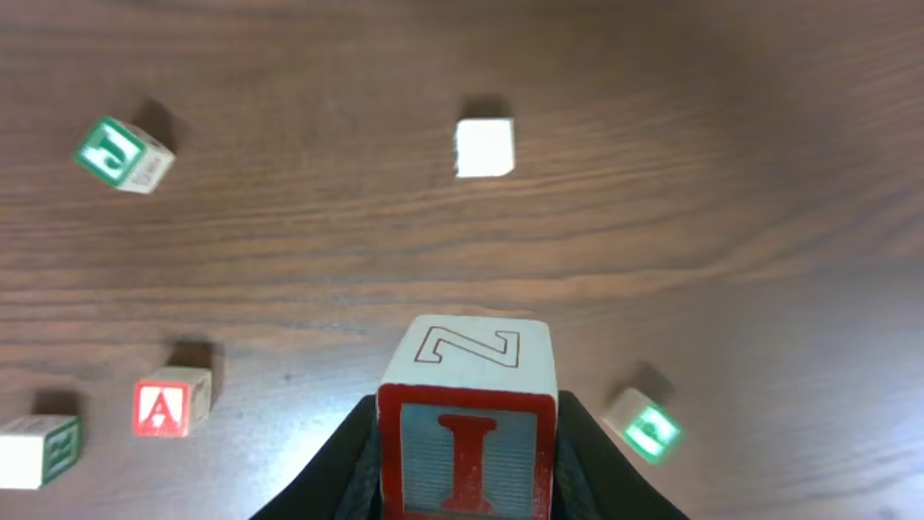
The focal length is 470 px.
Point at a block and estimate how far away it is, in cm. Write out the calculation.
Position in the image: (467, 397)
Opposite edges: (378, 416), (556, 416)
Apparent size = 556 - 378 = 178 px
Actual size ≈ 2.9 cm
Depth = focal length · actual size / apparent size = 470 · 2.9 / 178 = 7.7 cm
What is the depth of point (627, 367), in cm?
31.6
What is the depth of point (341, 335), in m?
0.30
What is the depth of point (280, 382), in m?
0.30
